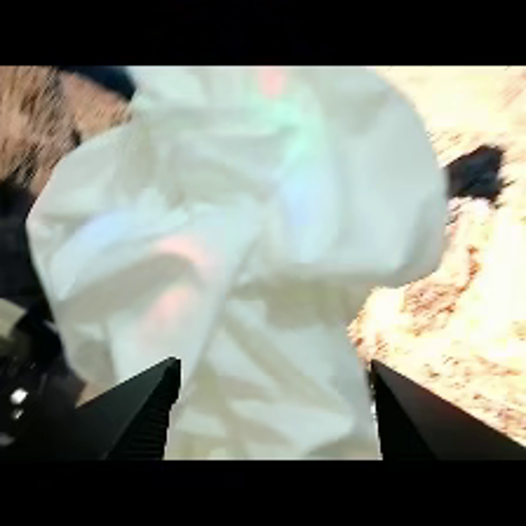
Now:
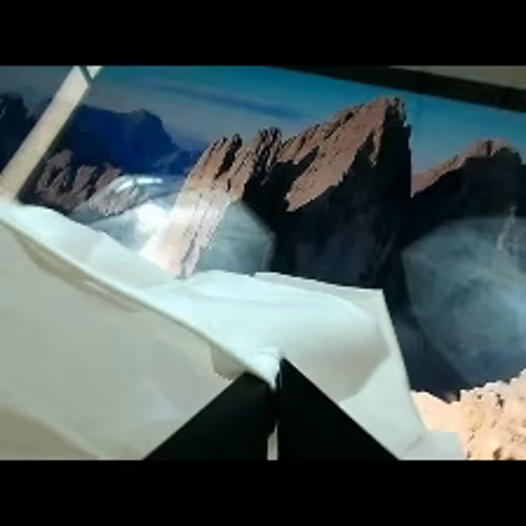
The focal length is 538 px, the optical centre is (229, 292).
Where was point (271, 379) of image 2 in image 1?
moved
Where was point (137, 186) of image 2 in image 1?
out of view
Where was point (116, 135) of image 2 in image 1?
out of view
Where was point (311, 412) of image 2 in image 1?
on the gripper
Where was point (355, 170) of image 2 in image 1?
out of view
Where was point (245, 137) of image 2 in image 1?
out of view
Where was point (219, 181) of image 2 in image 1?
out of view
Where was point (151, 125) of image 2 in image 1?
out of view
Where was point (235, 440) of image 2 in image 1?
on the gripper
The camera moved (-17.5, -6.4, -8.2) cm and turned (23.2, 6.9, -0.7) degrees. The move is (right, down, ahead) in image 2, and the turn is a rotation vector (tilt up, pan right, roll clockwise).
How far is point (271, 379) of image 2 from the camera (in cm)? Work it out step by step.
Match in image 1: it moved, so can't triangulate
Depth by eye ~ 14.8 cm
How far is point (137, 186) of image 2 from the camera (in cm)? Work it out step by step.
Match in image 1: out of view, so can't triangulate
Depth by eye ~ 70.7 cm
